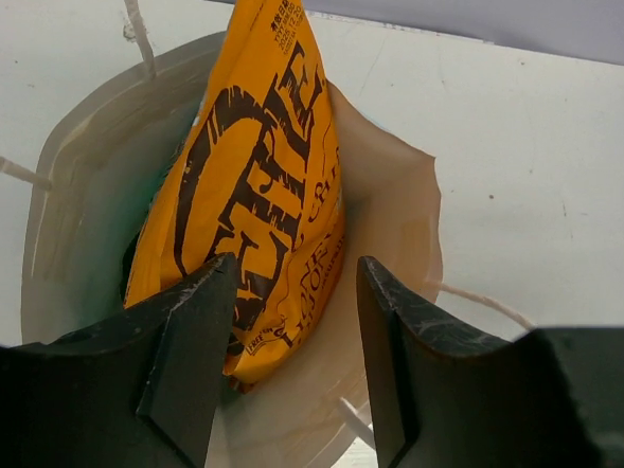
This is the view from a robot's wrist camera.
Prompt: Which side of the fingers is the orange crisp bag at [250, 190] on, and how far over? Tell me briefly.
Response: Maybe 0.020 m left.

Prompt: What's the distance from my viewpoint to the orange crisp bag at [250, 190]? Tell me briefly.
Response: Somewhere near 0.177 m.

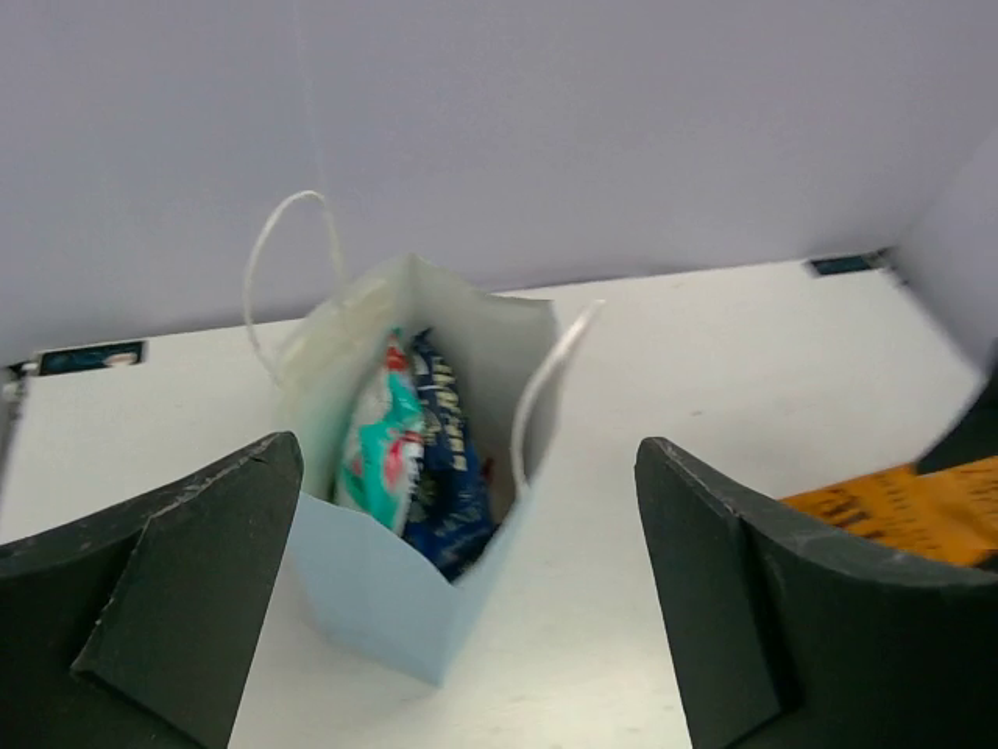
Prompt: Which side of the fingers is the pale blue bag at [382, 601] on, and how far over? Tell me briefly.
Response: Maybe 0.058 m left.

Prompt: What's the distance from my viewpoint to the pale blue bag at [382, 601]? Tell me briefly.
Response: Somewhere near 0.366 m.

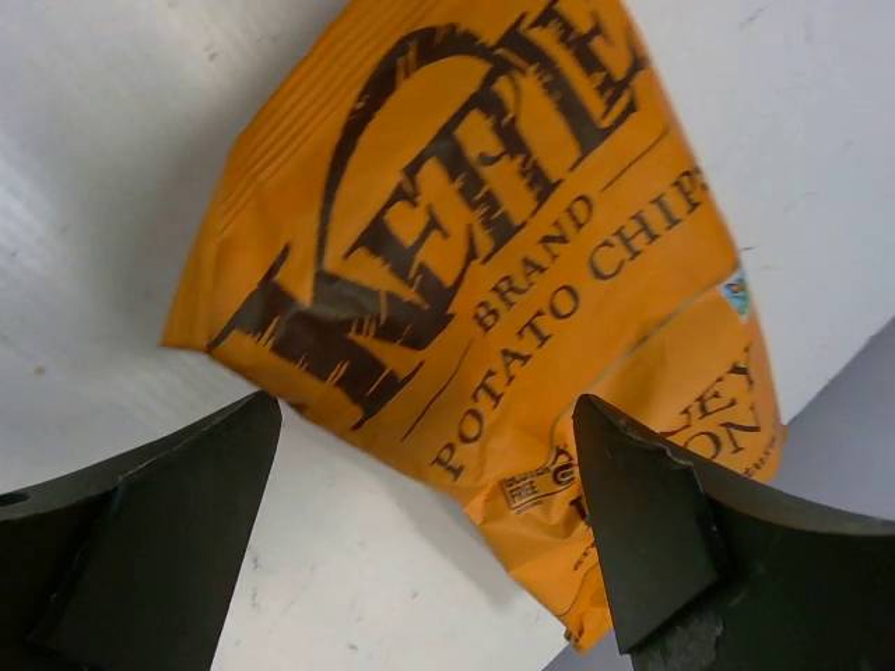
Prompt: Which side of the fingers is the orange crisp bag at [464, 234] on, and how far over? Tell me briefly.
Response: Maybe 0.011 m right.

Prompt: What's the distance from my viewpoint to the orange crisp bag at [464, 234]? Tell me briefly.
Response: Somewhere near 0.153 m.

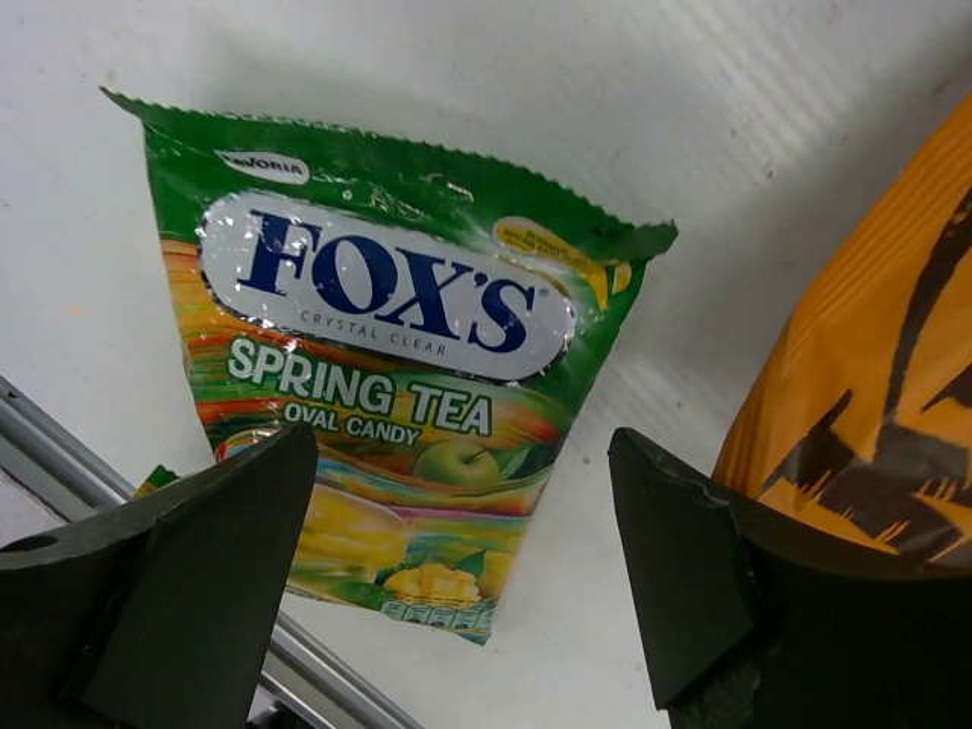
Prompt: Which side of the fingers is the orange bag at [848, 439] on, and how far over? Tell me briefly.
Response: Maybe 0.083 m right.

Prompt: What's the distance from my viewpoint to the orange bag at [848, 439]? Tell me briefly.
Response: Somewhere near 0.125 m.

